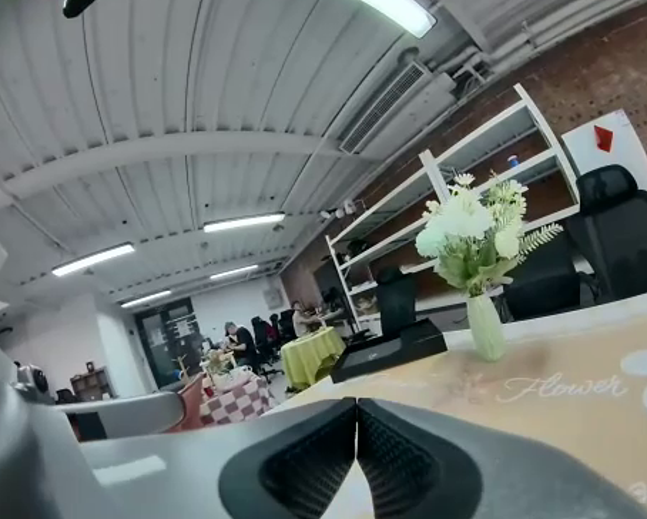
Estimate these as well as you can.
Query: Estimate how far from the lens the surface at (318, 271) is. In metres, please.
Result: Maybe 4.49 metres.
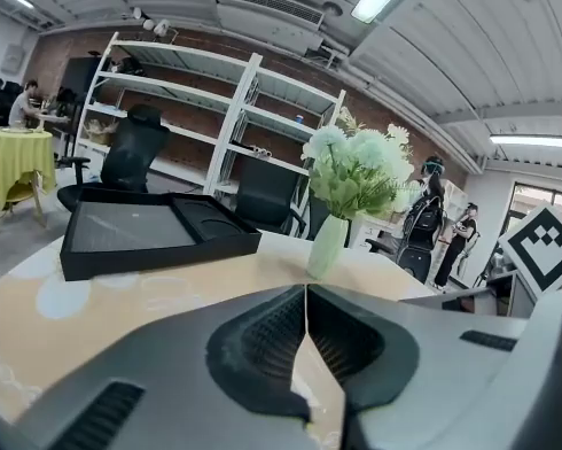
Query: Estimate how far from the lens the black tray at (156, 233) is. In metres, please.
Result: Maybe 0.28 metres.
